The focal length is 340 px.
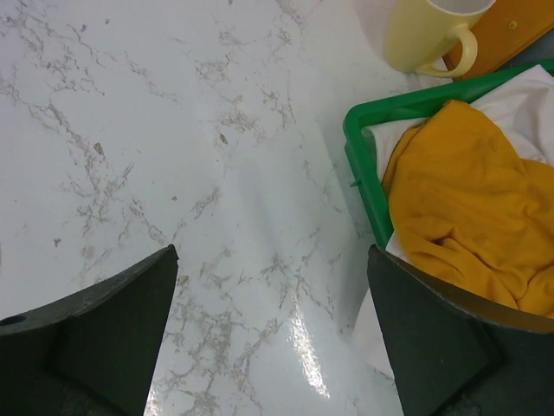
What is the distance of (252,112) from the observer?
1.205 feet

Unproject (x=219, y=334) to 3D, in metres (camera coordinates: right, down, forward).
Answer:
(-0.053, 0.119, 0.319)

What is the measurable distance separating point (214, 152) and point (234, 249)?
0.104 meters

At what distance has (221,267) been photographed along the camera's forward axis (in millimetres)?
331

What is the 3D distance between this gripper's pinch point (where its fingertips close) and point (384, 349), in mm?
174

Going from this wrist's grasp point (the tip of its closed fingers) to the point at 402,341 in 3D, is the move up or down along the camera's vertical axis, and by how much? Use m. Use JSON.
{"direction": "down", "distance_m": 0.023}

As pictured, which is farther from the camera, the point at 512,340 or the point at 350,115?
the point at 350,115

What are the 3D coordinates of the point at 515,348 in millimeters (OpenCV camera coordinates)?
(42, 25, 59)

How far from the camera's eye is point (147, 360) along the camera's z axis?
0.116 metres

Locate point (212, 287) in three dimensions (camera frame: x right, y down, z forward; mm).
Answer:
(-61, 76, 327)

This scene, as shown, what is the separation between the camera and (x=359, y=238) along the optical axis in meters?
0.347

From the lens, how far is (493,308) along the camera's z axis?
82mm

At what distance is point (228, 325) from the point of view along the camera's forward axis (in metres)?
0.321

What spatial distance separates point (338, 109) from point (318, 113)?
0.023 metres

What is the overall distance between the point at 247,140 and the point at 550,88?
0.978 feet

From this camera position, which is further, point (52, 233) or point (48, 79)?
point (48, 79)

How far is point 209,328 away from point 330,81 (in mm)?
293

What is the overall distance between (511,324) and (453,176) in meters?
0.295

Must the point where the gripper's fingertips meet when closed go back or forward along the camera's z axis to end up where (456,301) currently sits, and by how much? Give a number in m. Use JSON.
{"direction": "back", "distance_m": 0.062}

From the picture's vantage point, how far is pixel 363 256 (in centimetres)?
34.4

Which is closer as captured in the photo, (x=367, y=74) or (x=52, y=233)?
(x=52, y=233)

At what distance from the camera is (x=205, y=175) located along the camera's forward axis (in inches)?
13.75

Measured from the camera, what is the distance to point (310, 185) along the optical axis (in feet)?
1.165

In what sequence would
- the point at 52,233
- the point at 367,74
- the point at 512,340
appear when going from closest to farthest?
the point at 512,340 → the point at 52,233 → the point at 367,74

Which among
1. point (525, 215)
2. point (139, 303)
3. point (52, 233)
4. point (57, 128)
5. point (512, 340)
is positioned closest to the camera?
point (512, 340)

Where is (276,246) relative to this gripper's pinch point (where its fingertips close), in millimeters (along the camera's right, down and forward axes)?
(3, 17, 191)

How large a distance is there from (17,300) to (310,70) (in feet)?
1.235
